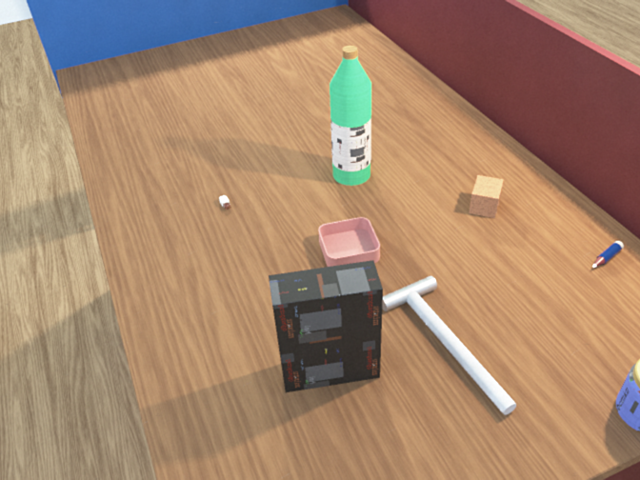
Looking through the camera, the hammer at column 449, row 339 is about 1.05 metres away.
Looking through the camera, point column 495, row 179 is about 1.32 metres away.
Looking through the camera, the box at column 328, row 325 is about 0.92 metres away.
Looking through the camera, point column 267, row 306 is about 1.16 metres away.
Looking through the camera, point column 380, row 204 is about 1.36 metres away.
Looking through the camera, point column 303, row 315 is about 0.89 metres away.
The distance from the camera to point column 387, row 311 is 1.14 metres.
